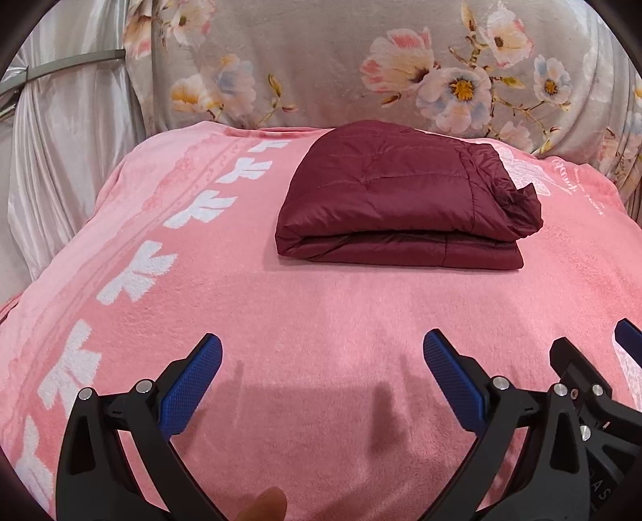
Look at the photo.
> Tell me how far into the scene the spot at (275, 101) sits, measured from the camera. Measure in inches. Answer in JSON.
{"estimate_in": 21.5}
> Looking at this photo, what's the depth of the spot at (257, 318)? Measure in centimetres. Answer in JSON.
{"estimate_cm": 18.2}
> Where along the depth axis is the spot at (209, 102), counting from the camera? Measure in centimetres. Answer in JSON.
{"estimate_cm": 54.5}
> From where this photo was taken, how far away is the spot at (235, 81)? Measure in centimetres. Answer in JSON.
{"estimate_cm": 49.7}
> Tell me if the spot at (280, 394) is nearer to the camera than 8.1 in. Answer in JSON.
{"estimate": true}
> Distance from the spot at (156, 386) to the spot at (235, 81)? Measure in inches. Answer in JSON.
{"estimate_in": 27.3}
